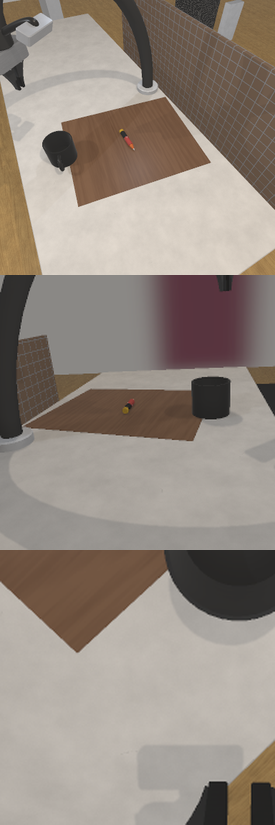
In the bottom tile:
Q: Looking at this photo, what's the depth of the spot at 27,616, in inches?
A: about 18.1 in
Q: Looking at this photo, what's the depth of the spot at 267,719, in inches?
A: about 18.1 in
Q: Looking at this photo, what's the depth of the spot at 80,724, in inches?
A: about 19.4 in
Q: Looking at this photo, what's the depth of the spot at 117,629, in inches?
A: about 17.7 in
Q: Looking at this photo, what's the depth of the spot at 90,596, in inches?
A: about 17.4 in
